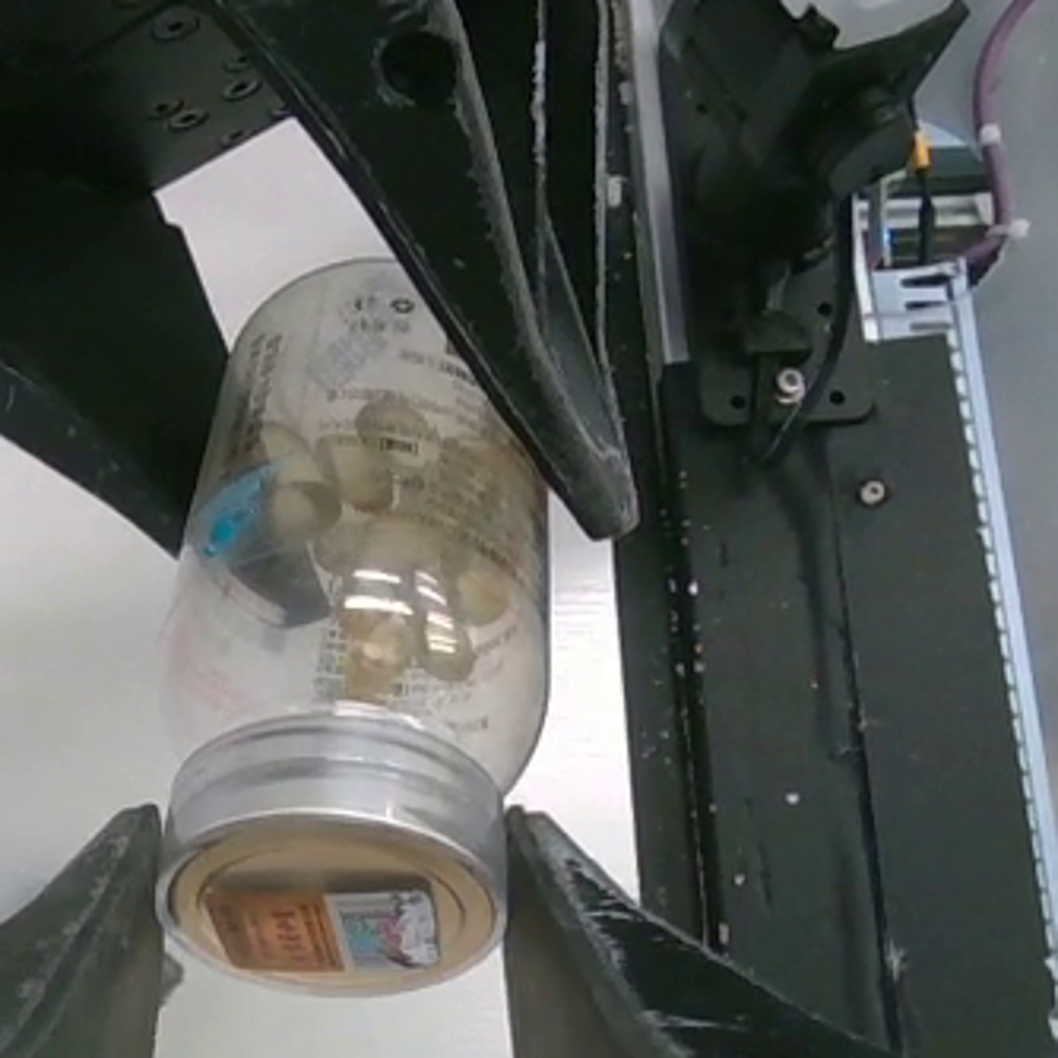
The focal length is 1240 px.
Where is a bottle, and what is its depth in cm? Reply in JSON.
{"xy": [359, 600], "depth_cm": 14.7}
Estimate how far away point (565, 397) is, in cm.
16.9
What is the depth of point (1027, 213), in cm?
52.7
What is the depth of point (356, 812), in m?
0.131
